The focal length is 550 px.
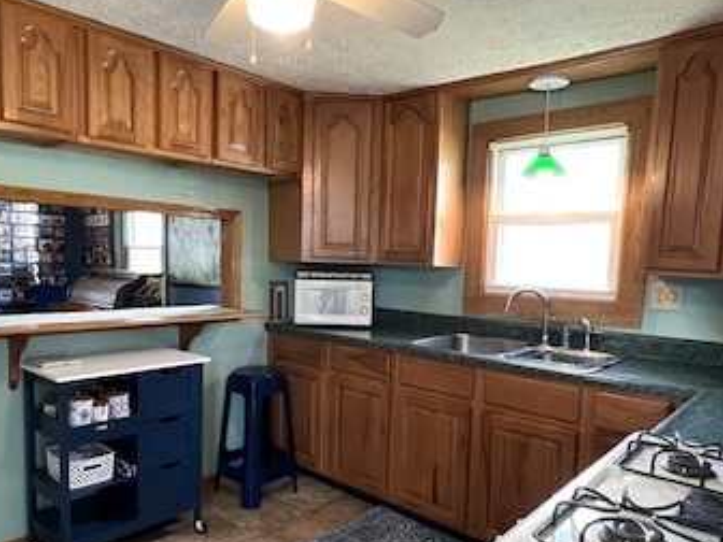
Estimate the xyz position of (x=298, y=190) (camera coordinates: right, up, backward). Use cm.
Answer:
(-37, 45, -325)

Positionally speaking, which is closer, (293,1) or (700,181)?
(293,1)

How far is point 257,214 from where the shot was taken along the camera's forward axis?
11.2 ft

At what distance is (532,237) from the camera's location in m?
3.08

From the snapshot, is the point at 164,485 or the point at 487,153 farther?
the point at 487,153

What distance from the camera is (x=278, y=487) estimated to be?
3152 mm

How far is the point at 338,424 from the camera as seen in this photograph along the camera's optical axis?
304cm

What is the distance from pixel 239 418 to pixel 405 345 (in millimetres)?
1210

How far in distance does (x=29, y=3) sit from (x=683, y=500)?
8.44 ft

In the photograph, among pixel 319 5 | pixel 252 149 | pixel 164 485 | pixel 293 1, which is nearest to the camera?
pixel 293 1

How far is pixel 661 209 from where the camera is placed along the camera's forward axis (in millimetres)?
2328

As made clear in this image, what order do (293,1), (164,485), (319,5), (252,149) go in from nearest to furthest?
1. (293,1)
2. (319,5)
3. (164,485)
4. (252,149)

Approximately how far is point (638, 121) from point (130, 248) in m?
2.54

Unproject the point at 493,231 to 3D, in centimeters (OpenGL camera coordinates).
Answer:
(74, 21, -318)

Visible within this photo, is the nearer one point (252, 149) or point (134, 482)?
point (134, 482)

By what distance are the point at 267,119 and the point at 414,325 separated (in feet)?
4.83

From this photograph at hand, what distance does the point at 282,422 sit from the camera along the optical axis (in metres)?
3.24

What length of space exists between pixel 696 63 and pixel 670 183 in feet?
1.50

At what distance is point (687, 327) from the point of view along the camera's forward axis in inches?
100

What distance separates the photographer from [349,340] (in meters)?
2.95

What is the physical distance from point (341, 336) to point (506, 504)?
1.17m

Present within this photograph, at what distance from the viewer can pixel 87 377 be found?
222 centimetres

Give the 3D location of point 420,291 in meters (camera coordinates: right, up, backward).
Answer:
(0.36, -0.14, -3.43)
